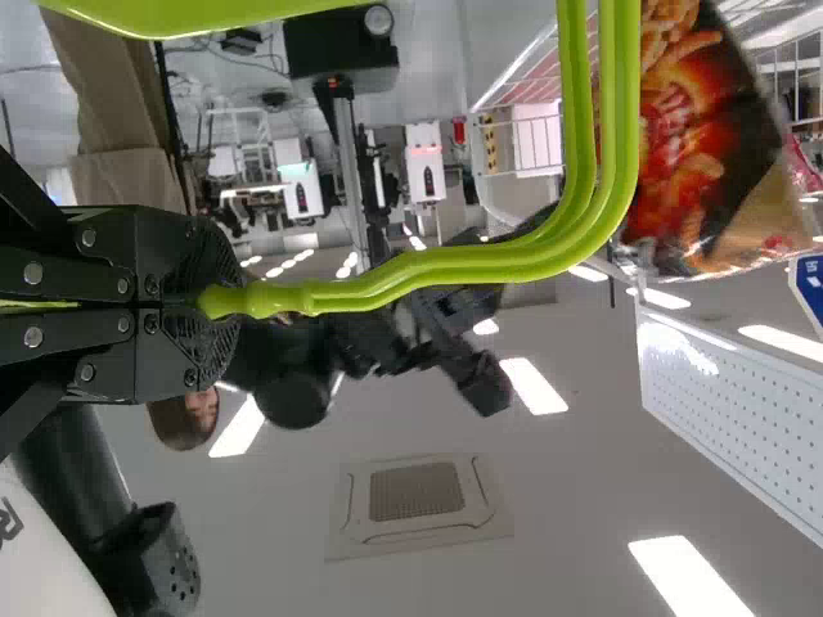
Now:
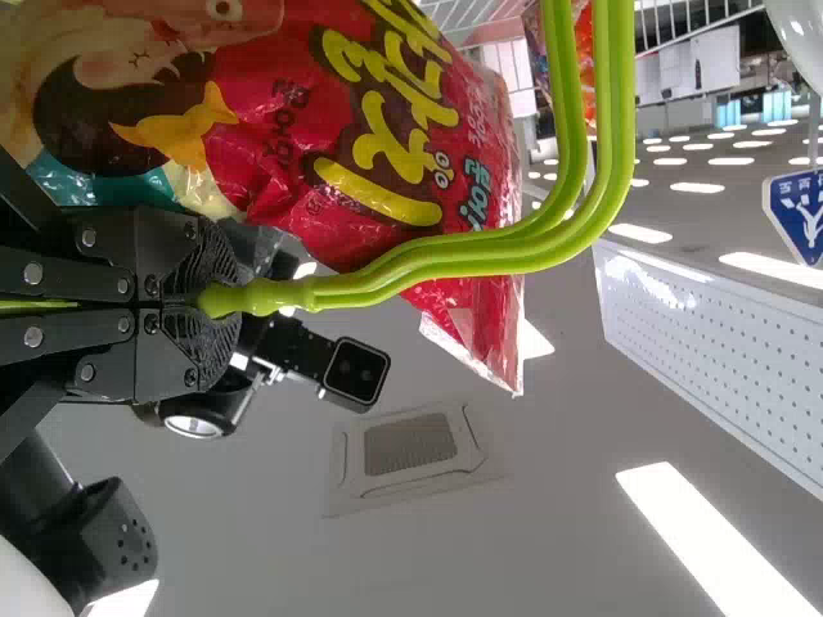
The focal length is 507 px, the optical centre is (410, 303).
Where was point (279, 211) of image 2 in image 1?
moved
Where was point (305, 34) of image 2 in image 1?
moved
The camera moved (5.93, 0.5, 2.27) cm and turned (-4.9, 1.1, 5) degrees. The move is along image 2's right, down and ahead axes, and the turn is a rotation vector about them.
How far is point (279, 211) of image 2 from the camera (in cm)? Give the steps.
Same point in image 1: it moved, so can't triangulate
Depth by eye ≈ 15.3 cm
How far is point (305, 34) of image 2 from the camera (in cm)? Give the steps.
Same point in image 1: it moved, so can't triangulate
Depth by eye ≈ 15.8 cm
